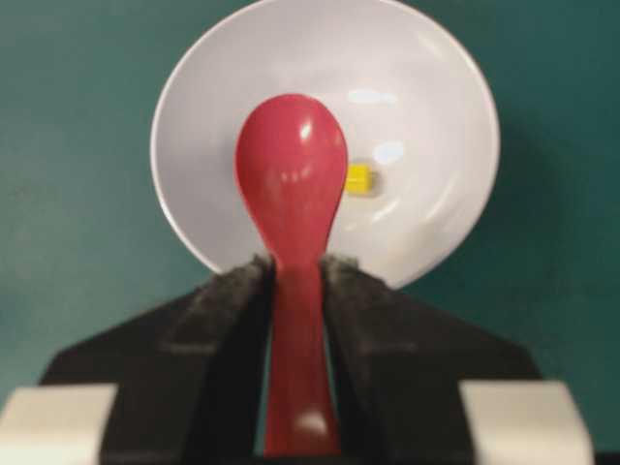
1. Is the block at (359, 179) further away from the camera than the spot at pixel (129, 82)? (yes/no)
No.
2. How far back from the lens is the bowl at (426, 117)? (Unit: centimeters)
About 31.8 cm.
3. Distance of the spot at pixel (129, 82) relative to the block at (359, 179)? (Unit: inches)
Around 5.9 in, point to point.
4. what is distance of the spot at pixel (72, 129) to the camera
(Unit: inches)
Estimated at 13.9 in.
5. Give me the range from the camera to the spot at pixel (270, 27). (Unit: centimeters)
31.3 cm or so.
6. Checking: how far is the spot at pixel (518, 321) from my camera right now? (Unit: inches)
12.1 in from the camera.
